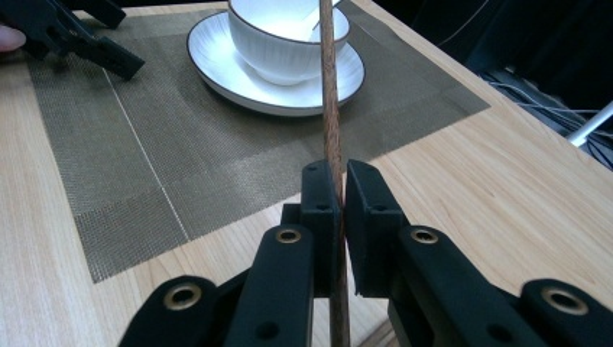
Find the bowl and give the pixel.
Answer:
(288, 32)

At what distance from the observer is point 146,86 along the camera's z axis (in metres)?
0.293

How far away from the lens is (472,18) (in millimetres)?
1221

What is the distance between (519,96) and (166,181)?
1984 millimetres

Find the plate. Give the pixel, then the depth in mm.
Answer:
(239,75), 325 mm

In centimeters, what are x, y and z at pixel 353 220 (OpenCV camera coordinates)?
(1.3, 1.3, 8.9)

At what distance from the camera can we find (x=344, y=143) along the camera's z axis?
30.1 centimetres

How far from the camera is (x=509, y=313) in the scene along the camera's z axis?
0.164ft

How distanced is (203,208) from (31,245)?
3.92 inches

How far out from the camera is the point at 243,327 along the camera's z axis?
4.8 cm

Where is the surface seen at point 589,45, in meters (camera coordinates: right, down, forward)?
(1.400, -0.631, 1.547)

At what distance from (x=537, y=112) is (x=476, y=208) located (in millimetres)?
1735

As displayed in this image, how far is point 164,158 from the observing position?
246 mm

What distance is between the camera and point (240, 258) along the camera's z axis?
0.208 m

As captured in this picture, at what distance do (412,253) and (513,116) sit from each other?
426 mm

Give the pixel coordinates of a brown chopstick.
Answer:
(331, 109)

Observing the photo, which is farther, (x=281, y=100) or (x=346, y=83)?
(x=346, y=83)

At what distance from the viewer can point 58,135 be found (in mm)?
238

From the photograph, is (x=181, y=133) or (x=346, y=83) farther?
(x=346, y=83)
